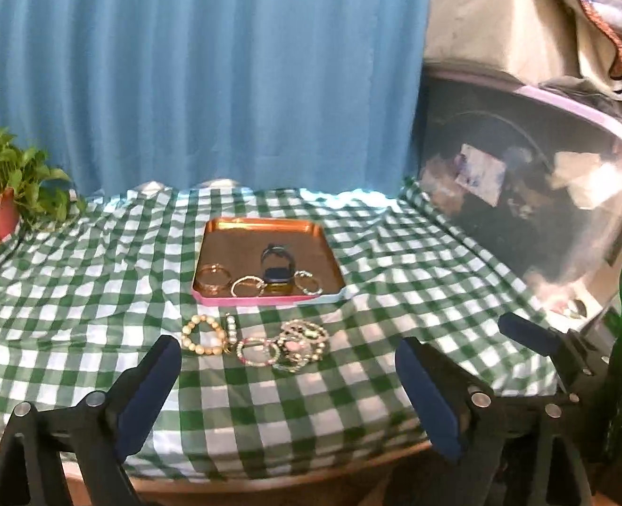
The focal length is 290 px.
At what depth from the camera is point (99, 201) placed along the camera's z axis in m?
0.632

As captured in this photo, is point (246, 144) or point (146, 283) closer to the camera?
point (146, 283)

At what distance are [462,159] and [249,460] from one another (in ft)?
2.533

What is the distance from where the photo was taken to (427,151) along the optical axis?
2.651ft

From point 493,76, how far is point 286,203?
60.3cm

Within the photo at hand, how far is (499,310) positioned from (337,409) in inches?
15.44

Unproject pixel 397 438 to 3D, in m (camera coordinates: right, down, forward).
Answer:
(0.124, 0.253, 0.329)

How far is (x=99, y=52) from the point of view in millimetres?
416

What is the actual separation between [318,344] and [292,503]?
532mm

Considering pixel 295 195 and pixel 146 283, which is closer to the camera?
pixel 146 283

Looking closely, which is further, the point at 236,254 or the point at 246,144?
the point at 246,144

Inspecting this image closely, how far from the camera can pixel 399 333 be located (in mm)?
417

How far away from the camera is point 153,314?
37.7 cm

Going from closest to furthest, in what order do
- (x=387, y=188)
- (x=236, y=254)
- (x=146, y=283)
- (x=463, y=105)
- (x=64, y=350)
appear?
(x=64, y=350), (x=146, y=283), (x=236, y=254), (x=463, y=105), (x=387, y=188)

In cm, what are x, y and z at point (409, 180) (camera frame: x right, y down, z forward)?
(31.6, -23.0, 87.5)

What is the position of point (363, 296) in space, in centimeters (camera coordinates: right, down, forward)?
(8.5, 7.0, 45.9)

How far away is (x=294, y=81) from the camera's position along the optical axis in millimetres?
613

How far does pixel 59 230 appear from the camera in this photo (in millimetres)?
501

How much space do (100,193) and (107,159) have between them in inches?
4.36

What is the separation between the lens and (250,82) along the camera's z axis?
0.595 m

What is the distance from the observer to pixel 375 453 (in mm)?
342

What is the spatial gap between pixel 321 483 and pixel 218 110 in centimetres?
101.3

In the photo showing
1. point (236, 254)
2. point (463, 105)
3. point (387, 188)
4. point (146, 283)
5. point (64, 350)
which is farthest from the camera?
point (387, 188)
